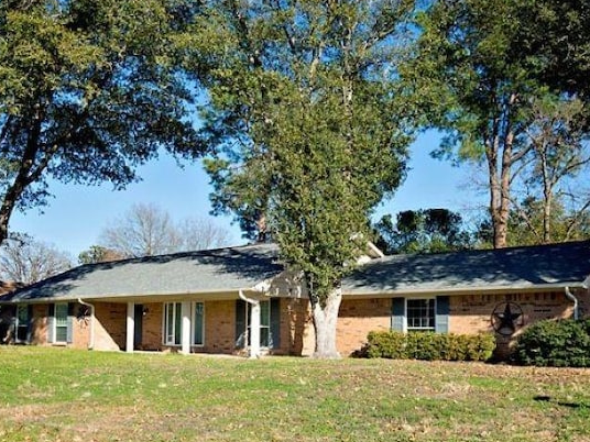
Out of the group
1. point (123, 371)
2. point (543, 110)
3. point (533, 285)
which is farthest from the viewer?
point (543, 110)

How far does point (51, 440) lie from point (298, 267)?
13.7 metres

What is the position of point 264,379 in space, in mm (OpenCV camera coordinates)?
(-544, 2861, 13017)

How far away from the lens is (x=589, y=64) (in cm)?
1587

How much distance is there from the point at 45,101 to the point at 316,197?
29.0 ft

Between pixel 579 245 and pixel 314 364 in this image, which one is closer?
pixel 314 364

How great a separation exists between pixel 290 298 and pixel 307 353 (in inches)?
72.9

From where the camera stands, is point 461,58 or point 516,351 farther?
point 461,58

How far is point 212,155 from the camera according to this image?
81.7ft

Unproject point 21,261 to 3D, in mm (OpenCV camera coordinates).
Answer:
(-20439, 3004, 54474)

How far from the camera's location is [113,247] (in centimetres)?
5629

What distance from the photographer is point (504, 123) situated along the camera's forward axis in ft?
101

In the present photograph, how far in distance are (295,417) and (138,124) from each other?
1811 cm

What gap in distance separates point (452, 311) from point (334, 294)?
11.4ft

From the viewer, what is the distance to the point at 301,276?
2265cm

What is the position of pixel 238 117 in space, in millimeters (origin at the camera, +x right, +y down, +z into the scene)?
(-1769, -3249, 22638)

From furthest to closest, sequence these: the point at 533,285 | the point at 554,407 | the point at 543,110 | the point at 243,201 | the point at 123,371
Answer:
the point at 543,110
the point at 243,201
the point at 533,285
the point at 123,371
the point at 554,407

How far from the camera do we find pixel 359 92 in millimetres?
21254

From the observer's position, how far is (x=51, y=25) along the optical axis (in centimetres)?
1920

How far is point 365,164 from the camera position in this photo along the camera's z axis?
20.5 m

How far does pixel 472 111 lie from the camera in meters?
28.4

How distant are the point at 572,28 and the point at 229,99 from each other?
394 inches
